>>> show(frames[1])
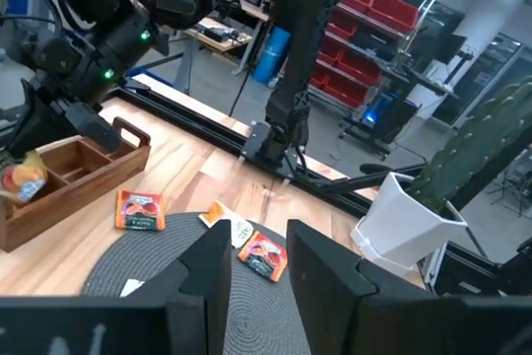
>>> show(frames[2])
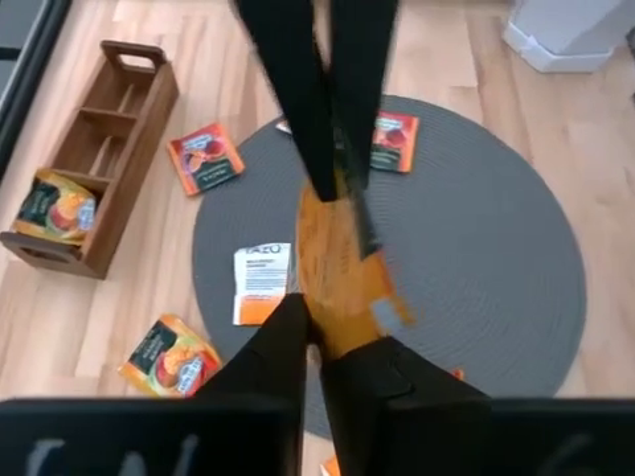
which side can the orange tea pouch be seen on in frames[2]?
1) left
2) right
1)
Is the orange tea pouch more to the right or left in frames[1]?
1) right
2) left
2)
